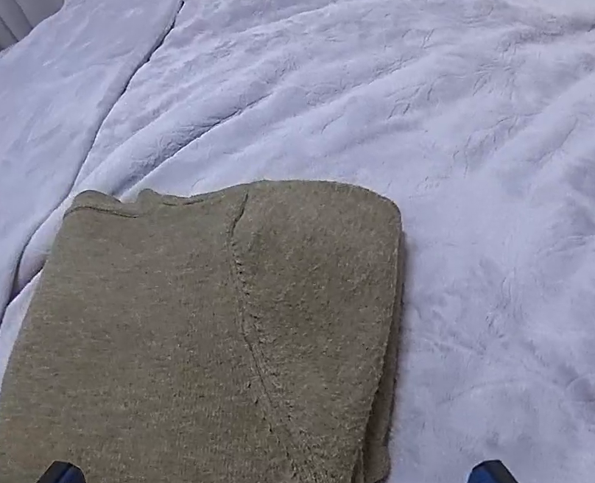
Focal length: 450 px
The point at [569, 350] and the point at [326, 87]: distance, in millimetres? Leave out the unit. 296
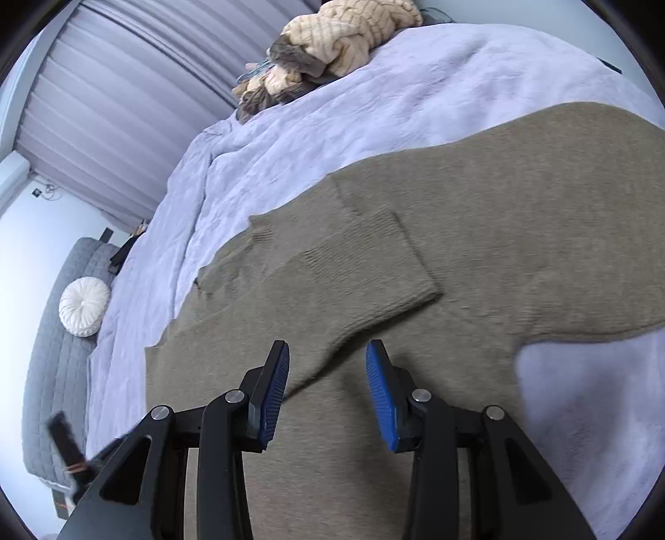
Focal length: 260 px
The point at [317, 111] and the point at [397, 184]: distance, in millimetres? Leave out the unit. 195
